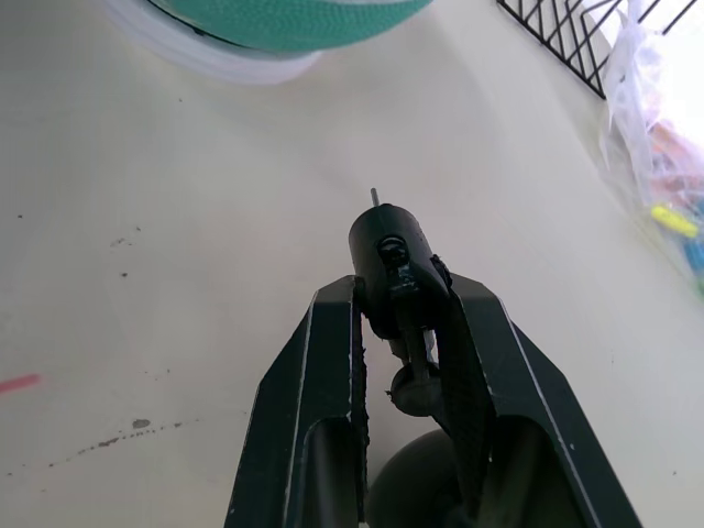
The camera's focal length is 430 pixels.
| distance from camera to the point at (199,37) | 171 mm. |
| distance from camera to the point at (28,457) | 98 mm. |
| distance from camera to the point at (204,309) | 133 mm. |
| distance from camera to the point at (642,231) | 359 mm. |
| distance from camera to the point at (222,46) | 175 mm. |
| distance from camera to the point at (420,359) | 88 mm. |
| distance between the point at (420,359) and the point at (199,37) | 157 mm. |
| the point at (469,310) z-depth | 76 mm. |
